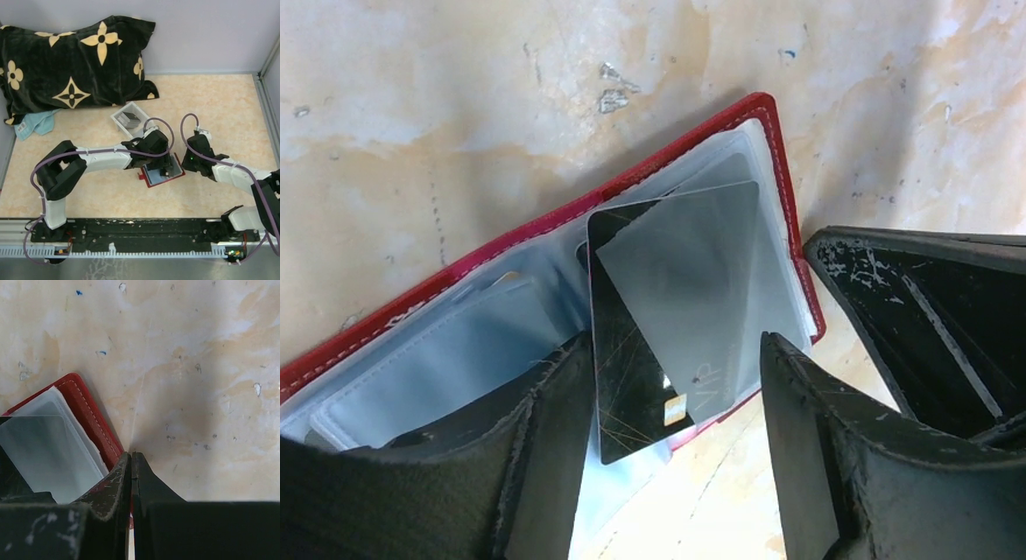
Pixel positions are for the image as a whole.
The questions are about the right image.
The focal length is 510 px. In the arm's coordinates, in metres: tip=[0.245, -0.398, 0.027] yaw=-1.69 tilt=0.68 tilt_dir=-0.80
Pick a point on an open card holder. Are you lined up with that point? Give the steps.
Open card holder: pixel (441, 352)
Where the gripper would land if it went straight down: (672, 343)
Gap right in the image ≈ -0.062 m
Gap up in the image ≈ 0.011 m
Image right, in the arm's axes = (cos(yaw), sin(yaw)) = (cos(-1.69), sin(-1.69)) = (-0.119, -0.993)
Image up, in the arm's axes = (-sin(yaw), cos(yaw)) = (0.993, -0.119)
Move = gap right · image right + gap up · image up = -0.062 · (-0.119, -0.993) + 0.011 · (0.993, -0.119) = (0.018, 0.060) m
Goal = tip + move = (0.245, -0.398) + (0.018, 0.060) = (0.263, -0.338) m
Length of the move = √(0.018² + 0.060²) = 0.063 m
Lined up (within 0.02 m)? 0.063 ≥ 0.02, so no
